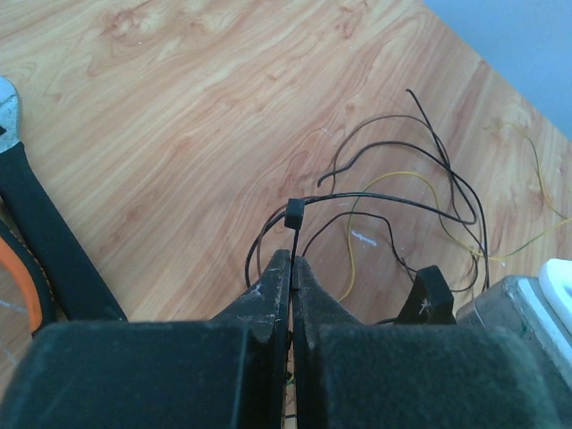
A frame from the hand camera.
(1) distance from camera to the point at (349, 22)? Roughly is fine. Tell me briefly.
Solution: About 39cm.
(2) What depth would a depth sensor at the camera report for the point at (159, 48)? Roughly is fine. Tell me briefly.
Solution: Depth: 28cm.
(3) Between the point at (215, 206) and the point at (222, 54), what's closest to the camera? Tell me briefly.
Solution: The point at (215, 206) is nearer the lens.
(4) How far is the point at (349, 22) to the point at (222, 54)? Roughly is fine. Tell me briefly.
Solution: Best guess: 17cm.
(5) The point at (46, 77) is how far from the camera? Roughly is fine. Tell me briefly.
Solution: 23cm from the camera.
(6) For this image, determine the depth of the point at (391, 230). Roughly is fine. Tell me briefly.
Solution: It's 31cm away.
